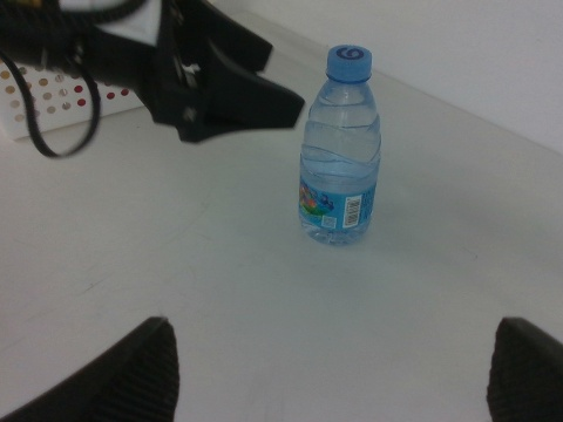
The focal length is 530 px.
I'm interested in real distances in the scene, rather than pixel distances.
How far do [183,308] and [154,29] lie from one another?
0.21 meters

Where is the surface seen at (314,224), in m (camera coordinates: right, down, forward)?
(0.028, 0.011, 0.438)

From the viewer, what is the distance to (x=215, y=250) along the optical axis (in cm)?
45.7

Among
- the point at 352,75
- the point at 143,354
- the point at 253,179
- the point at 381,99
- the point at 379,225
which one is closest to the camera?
the point at 143,354

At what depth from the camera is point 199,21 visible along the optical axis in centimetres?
33.5

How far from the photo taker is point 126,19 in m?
0.28

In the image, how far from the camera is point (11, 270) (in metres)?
0.44

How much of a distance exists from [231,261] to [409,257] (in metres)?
0.15

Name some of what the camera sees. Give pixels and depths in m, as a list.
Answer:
- blue label (339, 209): 0.417 m

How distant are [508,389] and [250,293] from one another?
1.060ft

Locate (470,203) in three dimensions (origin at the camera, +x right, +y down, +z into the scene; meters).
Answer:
(0.181, -0.007, 0.498)

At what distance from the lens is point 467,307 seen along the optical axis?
40.4 centimetres

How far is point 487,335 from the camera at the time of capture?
1.261ft

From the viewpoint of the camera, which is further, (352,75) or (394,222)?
(394,222)

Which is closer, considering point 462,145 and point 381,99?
point 462,145

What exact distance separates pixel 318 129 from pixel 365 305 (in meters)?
0.14

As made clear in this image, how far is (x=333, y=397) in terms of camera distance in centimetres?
35.2

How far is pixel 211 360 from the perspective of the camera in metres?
0.38
